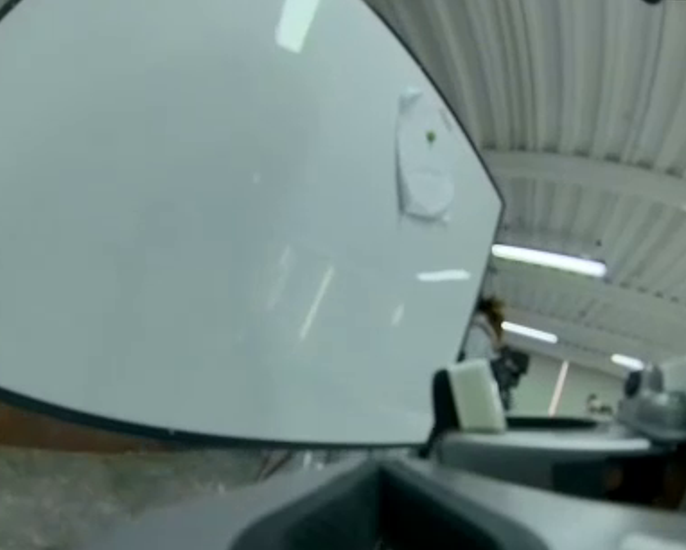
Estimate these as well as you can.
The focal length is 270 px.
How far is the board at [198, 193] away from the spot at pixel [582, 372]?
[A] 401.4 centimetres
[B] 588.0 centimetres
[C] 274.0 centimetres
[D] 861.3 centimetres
[B] 588.0 centimetres
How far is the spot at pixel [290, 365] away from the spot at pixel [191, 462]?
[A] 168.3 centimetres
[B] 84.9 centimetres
[A] 168.3 centimetres
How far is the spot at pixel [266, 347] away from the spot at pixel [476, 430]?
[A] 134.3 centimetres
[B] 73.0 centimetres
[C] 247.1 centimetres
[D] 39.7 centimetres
[D] 39.7 centimetres
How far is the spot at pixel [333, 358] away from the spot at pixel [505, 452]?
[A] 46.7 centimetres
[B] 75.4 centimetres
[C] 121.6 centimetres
[A] 46.7 centimetres
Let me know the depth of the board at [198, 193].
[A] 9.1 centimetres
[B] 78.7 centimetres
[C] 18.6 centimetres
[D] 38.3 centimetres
[D] 38.3 centimetres
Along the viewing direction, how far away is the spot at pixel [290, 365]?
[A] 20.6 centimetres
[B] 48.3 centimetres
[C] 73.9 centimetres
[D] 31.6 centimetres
[B] 48.3 centimetres
